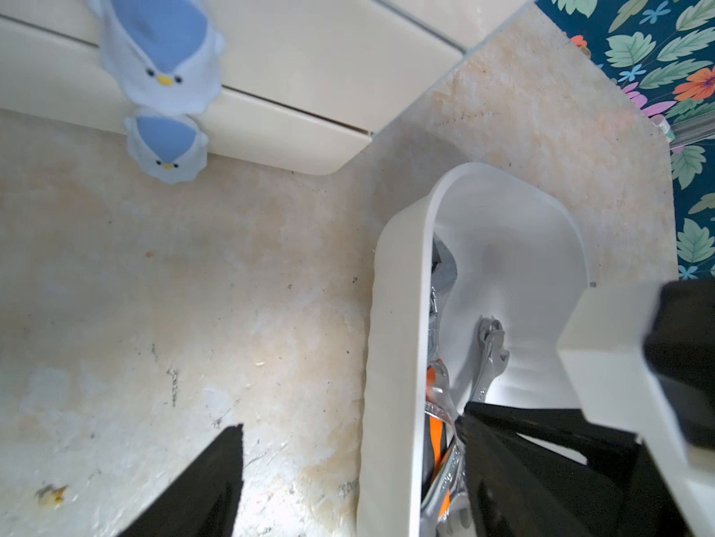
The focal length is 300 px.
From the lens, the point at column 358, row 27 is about 86 millimetres away.
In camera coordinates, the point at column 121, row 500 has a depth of 131 millimetres.
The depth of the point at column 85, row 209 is 133 millimetres.
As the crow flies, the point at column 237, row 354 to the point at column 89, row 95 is 118 millimetres.
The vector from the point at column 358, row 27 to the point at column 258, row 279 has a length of 120 millimetres.
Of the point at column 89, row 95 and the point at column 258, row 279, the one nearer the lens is the point at column 89, row 95.
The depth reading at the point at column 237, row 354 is 158 millimetres.
